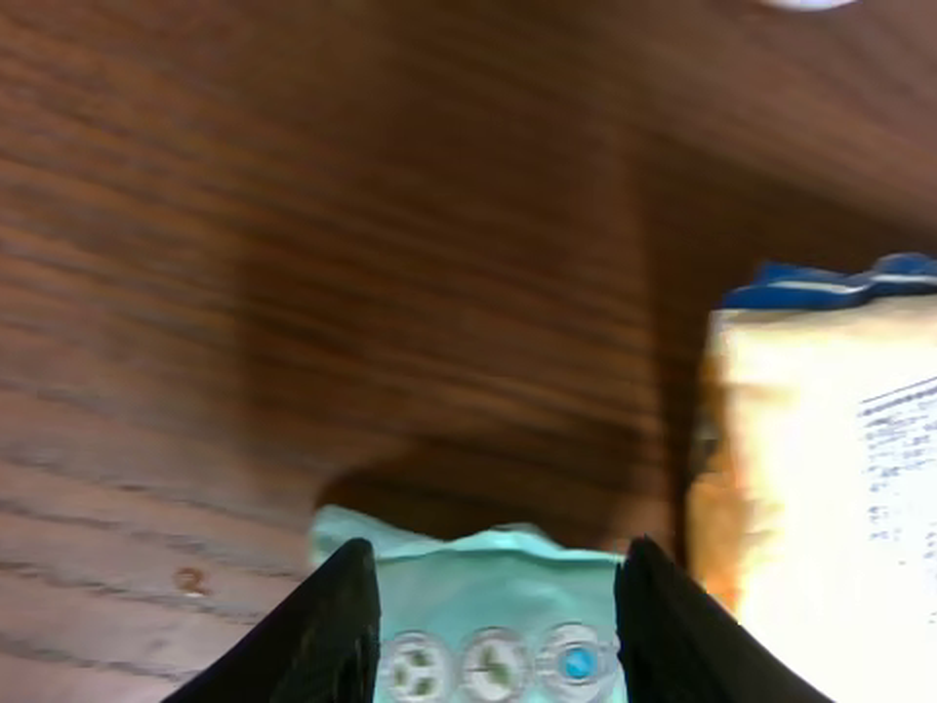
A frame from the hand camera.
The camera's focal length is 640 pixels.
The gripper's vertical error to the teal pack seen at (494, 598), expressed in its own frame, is 2.6 centimetres down.
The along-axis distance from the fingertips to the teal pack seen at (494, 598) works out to 1.9 centimetres.
